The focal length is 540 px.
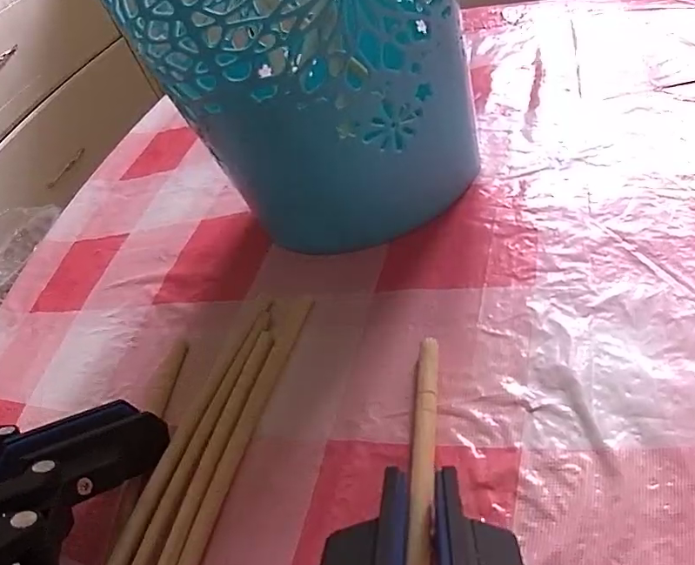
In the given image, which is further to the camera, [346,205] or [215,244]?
[215,244]

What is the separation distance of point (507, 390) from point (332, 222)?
0.091m

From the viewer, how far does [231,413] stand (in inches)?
6.64

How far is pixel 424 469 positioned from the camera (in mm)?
128

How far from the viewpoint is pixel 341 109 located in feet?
0.533

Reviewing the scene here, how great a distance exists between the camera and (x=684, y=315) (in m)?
0.132

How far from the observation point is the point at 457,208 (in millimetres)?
202

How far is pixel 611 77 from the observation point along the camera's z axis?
23.5 centimetres

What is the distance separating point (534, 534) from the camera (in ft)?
0.353

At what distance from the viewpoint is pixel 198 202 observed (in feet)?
0.927

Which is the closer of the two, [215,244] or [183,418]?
[183,418]

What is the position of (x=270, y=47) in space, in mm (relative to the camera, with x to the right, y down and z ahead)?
(-24, -69, 145)

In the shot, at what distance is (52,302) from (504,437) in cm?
25.8

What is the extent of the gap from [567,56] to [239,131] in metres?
0.198

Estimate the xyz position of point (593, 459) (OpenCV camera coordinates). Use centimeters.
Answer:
(6.0, 4.2, 11.5)

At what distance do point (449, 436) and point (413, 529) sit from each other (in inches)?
1.13

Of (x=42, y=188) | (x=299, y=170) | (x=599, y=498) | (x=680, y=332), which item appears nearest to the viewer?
(x=599, y=498)
